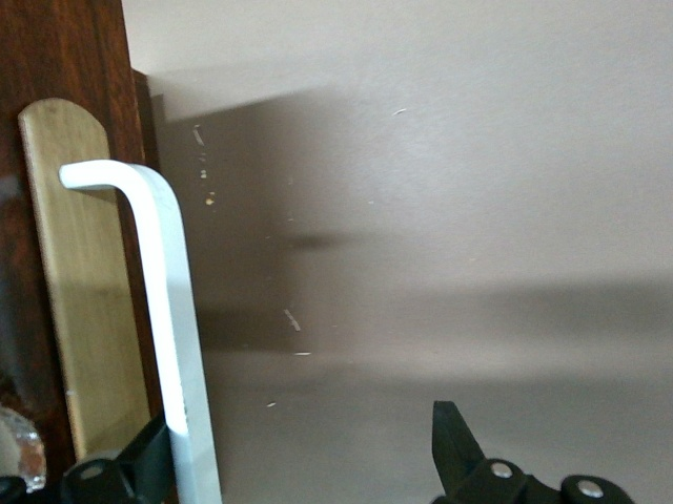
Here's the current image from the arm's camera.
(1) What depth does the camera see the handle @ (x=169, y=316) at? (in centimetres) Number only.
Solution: 12.3
